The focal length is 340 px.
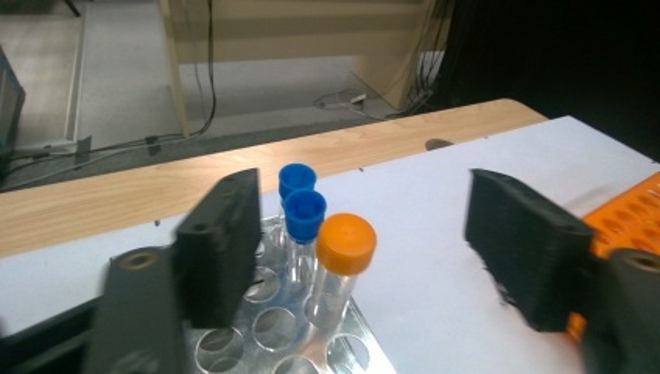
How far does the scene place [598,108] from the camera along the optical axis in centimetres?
103.5

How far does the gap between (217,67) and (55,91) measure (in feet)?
2.782

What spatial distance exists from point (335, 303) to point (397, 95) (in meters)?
1.884

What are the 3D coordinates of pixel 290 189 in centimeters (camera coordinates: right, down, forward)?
(-1.7, 0.1, 14.4)

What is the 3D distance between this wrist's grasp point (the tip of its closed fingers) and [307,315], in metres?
0.072

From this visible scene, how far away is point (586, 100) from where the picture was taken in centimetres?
106.5

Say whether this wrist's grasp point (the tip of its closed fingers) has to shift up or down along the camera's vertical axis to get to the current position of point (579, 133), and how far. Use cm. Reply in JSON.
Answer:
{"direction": "up", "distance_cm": 8.0}

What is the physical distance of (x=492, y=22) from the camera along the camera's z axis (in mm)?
1272

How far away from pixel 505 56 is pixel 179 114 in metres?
1.368

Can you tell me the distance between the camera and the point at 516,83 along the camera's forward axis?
1.274 meters

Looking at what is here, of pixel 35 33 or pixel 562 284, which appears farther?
pixel 35 33

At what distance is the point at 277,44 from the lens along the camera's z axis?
145.1 centimetres

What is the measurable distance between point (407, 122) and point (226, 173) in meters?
0.274

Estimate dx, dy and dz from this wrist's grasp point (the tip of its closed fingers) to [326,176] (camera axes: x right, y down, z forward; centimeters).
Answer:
(-1.3, -1.2, 23.4)

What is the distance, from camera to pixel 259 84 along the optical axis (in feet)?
6.596

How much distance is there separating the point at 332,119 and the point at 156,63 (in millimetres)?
1211

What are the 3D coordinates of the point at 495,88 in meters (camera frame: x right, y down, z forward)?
(0.669, -0.398, 1.352)

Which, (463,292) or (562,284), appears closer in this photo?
(562,284)

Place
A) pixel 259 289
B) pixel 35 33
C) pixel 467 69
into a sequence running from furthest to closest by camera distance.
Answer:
pixel 35 33 → pixel 467 69 → pixel 259 289

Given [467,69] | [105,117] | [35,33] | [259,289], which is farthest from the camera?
[35,33]

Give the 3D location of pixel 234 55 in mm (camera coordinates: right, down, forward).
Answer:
(-393, -544, 1391)

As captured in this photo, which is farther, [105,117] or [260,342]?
[105,117]

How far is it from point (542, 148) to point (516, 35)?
3.388 feet

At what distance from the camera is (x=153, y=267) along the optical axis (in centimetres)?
6.4

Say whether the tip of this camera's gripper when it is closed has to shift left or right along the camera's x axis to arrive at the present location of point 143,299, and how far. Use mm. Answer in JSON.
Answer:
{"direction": "left", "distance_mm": 40}

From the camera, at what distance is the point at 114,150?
141.0cm

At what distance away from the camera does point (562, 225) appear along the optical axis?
0.228 feet
